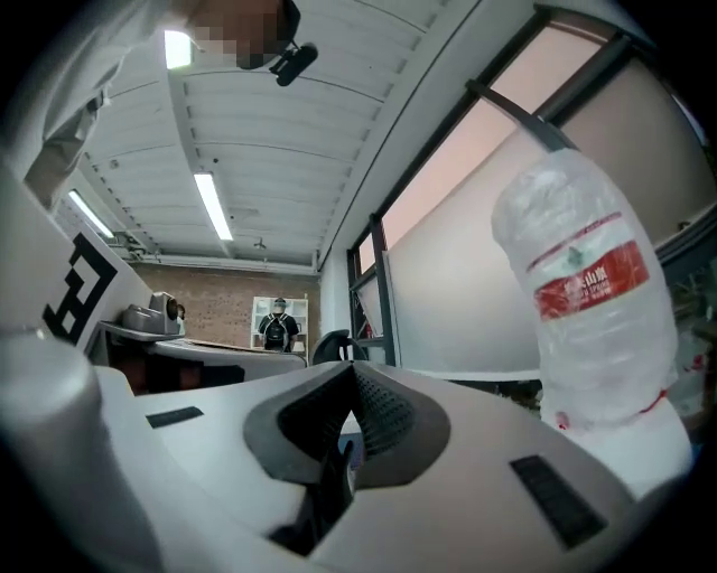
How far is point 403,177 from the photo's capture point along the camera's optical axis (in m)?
1.597

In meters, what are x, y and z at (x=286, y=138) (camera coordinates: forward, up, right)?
(1.320, 1.426, -0.679)

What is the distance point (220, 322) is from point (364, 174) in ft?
10.871

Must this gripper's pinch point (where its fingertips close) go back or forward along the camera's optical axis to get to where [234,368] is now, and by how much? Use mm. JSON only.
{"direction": "back", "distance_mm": 21}

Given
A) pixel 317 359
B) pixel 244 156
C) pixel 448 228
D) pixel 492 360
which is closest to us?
pixel 317 359

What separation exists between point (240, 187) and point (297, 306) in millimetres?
2204

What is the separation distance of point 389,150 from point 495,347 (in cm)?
176.1

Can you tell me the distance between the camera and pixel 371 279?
7.203 ft

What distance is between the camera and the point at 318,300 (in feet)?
10.968

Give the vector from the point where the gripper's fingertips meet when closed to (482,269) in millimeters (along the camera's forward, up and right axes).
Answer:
(747, 123, 755)

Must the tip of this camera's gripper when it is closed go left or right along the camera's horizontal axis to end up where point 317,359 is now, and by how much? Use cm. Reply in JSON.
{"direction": "left", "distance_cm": 10.6}

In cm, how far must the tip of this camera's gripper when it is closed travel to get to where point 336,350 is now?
49.7

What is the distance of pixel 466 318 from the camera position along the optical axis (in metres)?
0.939

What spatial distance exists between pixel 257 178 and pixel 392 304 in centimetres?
215.0

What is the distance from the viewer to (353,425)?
1.017m

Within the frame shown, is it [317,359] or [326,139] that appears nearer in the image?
[317,359]

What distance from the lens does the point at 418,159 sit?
137.6 centimetres

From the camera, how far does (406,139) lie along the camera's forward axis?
121.6cm

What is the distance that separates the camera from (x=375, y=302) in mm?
2085

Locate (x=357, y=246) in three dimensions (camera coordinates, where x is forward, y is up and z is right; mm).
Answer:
(2784, 574, 56)

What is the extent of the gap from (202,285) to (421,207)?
386.3 cm

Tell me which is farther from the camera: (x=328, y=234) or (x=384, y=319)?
(x=328, y=234)

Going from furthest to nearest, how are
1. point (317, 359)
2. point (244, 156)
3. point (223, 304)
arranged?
point (223, 304)
point (244, 156)
point (317, 359)

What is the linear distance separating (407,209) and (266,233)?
2308 millimetres

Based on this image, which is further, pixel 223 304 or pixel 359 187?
pixel 223 304

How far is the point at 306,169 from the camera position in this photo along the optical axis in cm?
170.7

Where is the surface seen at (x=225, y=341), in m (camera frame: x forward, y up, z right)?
(2.485, -1.081, -2.282)
